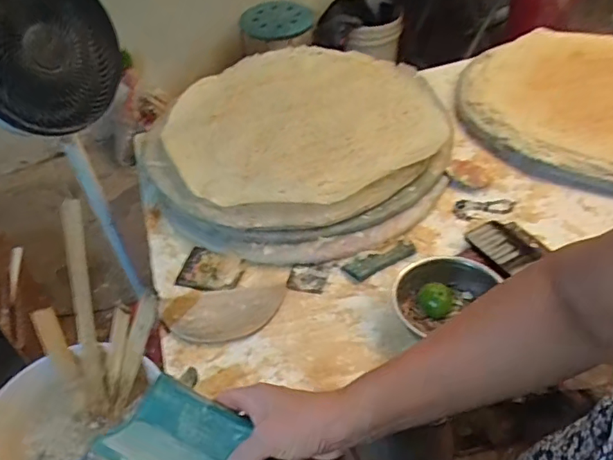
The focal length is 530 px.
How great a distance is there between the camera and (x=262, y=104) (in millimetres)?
1195

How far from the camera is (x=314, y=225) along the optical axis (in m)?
0.93

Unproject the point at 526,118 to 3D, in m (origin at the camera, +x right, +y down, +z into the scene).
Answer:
(0.449, -0.228, 1.099)

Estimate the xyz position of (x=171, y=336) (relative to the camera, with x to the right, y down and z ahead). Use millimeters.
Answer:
(-213, 167, 818)

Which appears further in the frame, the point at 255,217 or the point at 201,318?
the point at 255,217

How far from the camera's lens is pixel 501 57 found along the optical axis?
1263 mm

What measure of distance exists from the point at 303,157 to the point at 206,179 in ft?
0.66

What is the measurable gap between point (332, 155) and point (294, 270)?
0.28 meters

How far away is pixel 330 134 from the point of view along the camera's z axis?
3.655 feet

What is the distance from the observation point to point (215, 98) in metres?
1.21

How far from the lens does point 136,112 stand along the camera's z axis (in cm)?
226.4

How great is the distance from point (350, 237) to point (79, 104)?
552 mm

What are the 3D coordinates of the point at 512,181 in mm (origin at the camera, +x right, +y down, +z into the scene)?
(400, -95, 1041)

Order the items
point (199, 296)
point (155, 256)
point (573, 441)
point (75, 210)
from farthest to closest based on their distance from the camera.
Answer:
point (155, 256) → point (199, 296) → point (75, 210) → point (573, 441)

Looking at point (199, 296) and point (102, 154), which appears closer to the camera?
point (199, 296)

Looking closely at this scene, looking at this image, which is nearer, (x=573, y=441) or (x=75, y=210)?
(x=573, y=441)

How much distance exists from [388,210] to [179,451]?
0.62 m

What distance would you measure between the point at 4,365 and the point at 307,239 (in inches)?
27.50

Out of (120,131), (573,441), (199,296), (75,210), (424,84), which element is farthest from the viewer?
(120,131)

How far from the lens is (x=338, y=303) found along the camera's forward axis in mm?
868

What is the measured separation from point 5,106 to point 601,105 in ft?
3.80

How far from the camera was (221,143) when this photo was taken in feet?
3.63

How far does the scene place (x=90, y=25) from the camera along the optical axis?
956 mm
